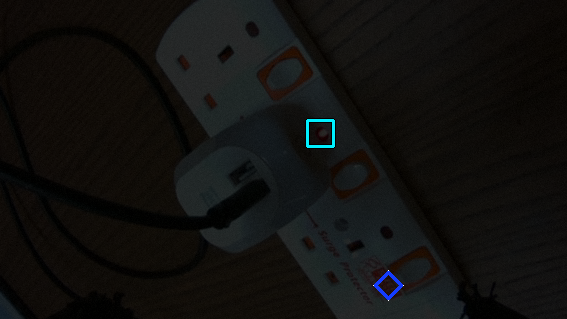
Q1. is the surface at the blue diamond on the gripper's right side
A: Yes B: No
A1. A

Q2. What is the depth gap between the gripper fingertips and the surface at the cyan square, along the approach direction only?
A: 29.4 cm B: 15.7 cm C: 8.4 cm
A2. C

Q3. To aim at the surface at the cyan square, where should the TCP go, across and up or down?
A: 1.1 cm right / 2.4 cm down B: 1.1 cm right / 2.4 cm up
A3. B

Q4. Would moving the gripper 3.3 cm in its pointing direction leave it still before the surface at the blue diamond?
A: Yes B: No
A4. A

